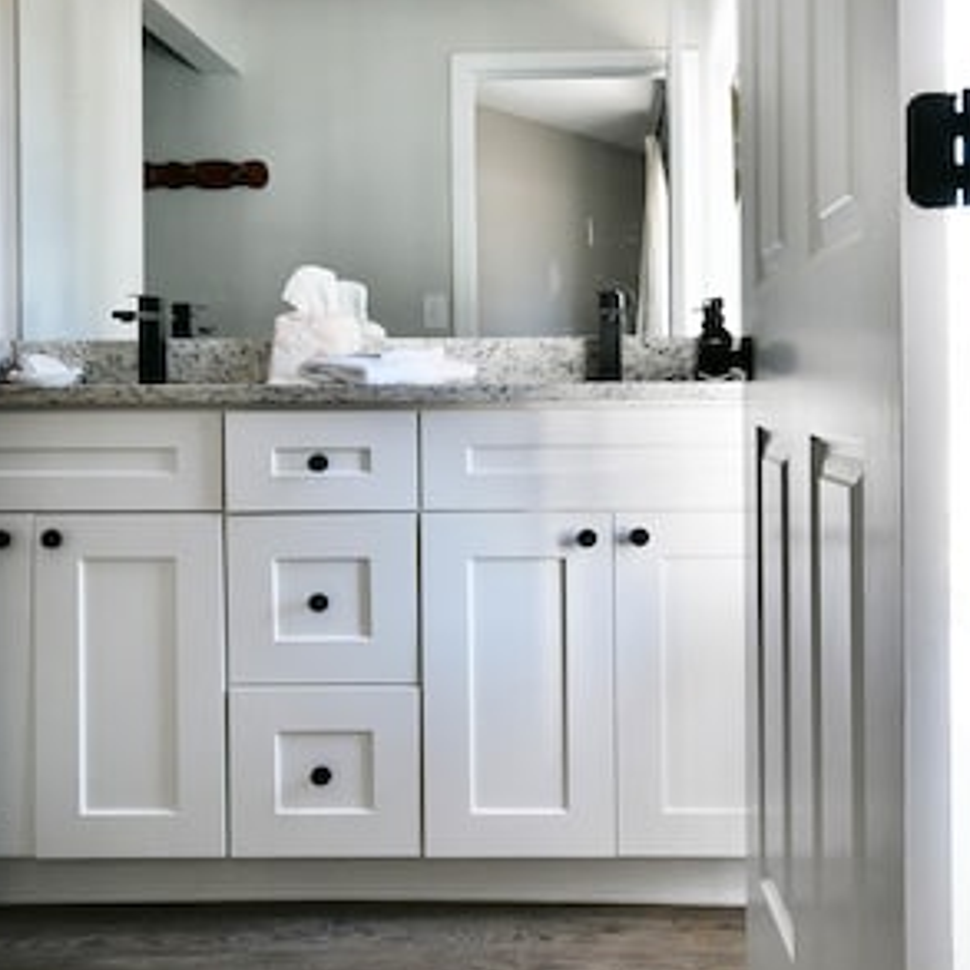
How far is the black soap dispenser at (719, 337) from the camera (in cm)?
232.2
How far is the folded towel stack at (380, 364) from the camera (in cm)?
228.7
